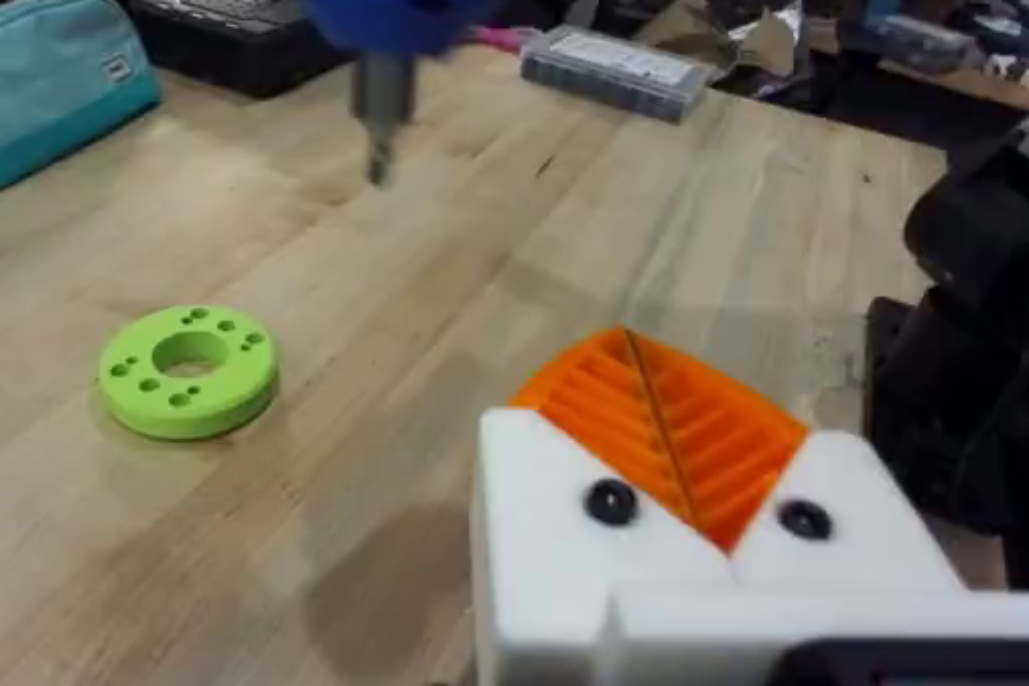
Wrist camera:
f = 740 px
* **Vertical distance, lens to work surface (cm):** 28
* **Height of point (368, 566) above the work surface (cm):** 0
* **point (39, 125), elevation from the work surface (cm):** 3
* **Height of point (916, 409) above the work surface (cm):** 3
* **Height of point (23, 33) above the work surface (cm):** 8
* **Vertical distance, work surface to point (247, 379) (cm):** 2
